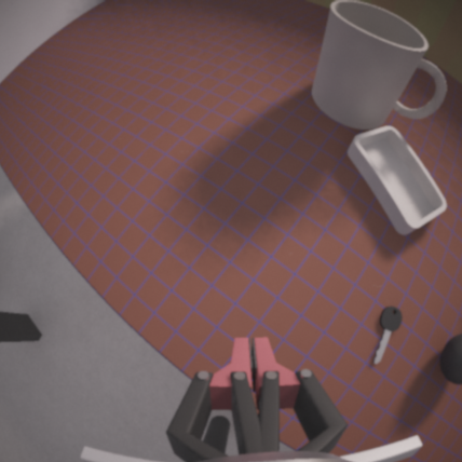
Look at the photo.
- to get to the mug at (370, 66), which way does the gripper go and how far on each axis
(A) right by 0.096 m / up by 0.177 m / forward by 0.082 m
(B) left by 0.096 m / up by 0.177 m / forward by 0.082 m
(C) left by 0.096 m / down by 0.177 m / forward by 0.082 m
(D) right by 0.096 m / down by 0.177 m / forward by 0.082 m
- (A)
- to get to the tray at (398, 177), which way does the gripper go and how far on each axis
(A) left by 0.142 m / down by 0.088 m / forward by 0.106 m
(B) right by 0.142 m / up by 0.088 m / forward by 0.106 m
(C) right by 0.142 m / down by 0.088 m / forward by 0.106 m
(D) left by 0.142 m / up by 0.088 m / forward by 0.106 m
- (B)
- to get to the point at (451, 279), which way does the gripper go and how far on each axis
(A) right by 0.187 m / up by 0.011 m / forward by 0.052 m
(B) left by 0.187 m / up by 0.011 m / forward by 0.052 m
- (A)
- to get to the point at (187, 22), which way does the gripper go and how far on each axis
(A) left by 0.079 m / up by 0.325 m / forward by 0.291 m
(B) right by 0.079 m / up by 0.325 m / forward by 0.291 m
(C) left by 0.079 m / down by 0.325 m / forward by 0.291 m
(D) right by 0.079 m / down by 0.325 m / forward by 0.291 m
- (A)
